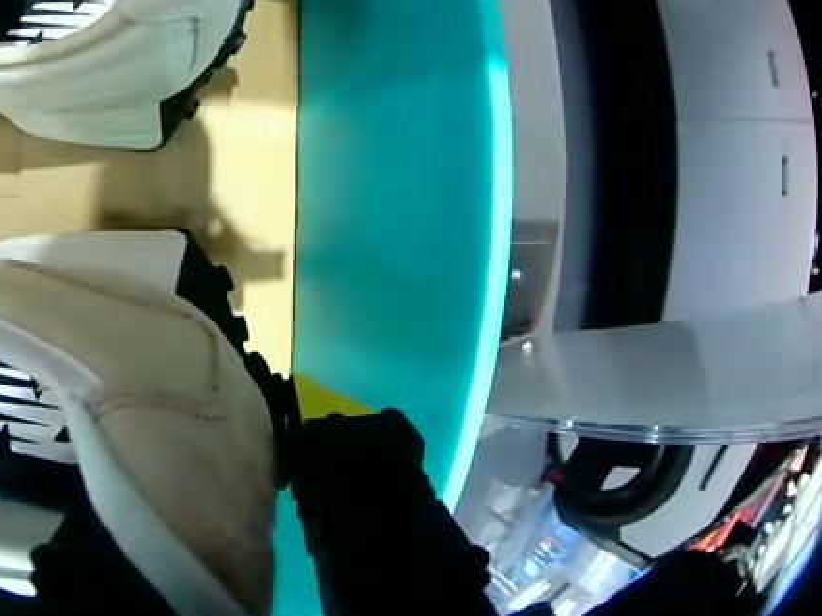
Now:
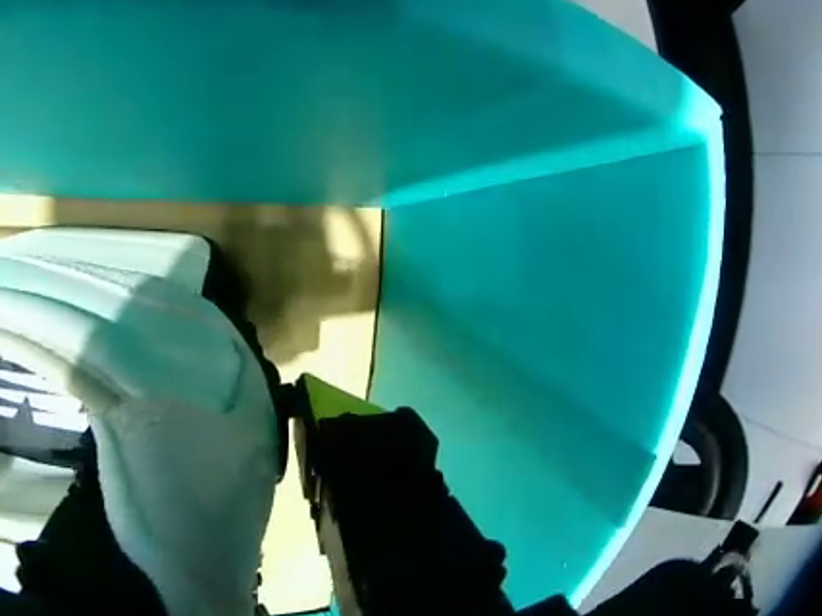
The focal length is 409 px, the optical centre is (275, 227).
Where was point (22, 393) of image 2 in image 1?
[34, 25]
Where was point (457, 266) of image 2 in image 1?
out of view
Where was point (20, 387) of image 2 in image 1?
[34, 21]
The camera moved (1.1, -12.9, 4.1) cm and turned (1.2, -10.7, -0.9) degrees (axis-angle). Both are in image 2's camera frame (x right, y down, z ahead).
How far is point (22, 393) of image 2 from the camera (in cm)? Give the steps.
Match in image 1: (34, 25)
Lens distortion: too large to triangulate
Depth ≈ 10.1 cm
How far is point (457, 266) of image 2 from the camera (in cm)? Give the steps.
Match in image 1: out of view, so can't triangulate
Depth ≈ 11.2 cm
